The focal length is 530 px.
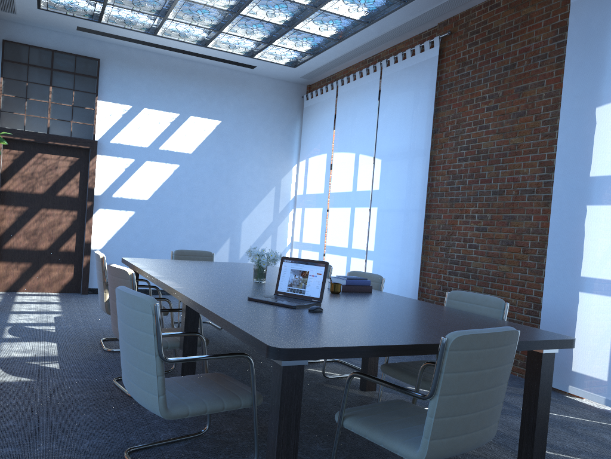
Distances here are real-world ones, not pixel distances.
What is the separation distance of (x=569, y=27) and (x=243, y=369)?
431 centimetres

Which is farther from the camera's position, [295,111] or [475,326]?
[295,111]

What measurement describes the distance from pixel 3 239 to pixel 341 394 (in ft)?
20.5

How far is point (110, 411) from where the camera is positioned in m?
3.46

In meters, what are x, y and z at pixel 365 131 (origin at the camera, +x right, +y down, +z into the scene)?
(0.89, -1.78, 7.89)

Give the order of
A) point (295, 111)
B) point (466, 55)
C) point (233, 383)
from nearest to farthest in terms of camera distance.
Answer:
point (233, 383), point (466, 55), point (295, 111)

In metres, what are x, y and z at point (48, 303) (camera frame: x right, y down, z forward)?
(-3.54, 0.73, 7.29)

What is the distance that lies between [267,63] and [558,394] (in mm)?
6663

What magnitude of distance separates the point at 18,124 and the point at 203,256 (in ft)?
12.2

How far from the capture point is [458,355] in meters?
2.13

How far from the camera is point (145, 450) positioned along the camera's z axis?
9.56 ft

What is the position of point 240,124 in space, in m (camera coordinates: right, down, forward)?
(-1.16, -2.25, 9.43)

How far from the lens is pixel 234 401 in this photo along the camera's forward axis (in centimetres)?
268

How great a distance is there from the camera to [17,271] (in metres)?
8.07

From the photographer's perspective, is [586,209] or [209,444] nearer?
[209,444]

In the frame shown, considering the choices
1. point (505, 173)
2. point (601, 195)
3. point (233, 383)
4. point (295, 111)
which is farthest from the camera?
point (295, 111)

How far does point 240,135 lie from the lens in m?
9.45

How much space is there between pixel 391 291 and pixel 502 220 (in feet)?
6.51

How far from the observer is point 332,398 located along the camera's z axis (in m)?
4.10

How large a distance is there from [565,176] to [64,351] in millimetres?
4852

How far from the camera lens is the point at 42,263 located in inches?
324

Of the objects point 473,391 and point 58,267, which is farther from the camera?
point 58,267

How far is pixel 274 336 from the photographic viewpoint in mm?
2292
